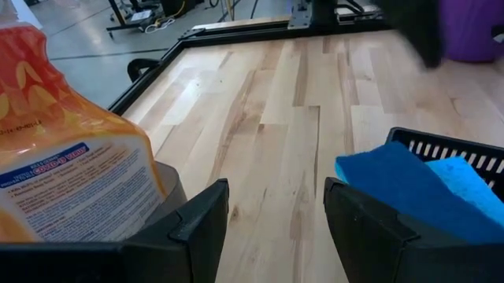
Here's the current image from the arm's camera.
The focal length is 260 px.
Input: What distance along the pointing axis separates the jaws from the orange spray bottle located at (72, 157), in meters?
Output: Something like 0.049 meters.
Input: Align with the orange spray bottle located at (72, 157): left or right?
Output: Going by the photo, left.
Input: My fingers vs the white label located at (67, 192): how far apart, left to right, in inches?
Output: It's 5.1 inches to the left.
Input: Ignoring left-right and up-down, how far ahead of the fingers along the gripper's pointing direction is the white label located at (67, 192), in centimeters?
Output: 4.3 centimeters.
